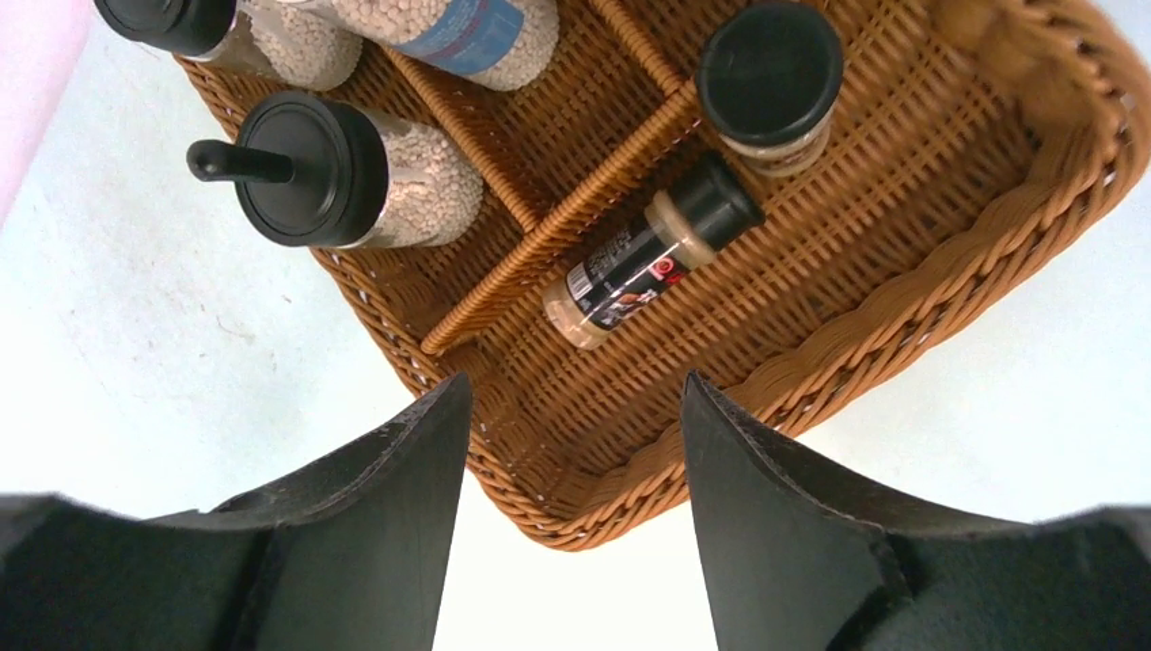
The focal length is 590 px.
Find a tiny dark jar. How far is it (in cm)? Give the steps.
Pixel: (701, 213)
Edge pixels: (553, 324), (739, 184)
Apparent span = sqrt((739 - 553)**2 + (324 - 184)**2) = 233 px
Real span ~ 10.4 cm
Depth = focal length * real span / apparent span = 590 * 10.4 / 233 = 26.3 cm
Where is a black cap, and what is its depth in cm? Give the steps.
Pixel: (306, 162)
Edge pixels: (251, 220), (351, 107)
Apparent span = sqrt((351 - 251)**2 + (220 - 107)**2) = 151 px
Real span ~ 6.4 cm
Depth = focal length * real span / apparent span = 590 * 6.4 / 151 = 25.0 cm
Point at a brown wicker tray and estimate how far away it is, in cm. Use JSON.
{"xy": [988, 149], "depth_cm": 23.4}
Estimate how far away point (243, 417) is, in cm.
44.0
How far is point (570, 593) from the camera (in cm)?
35.2
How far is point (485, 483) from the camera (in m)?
0.286
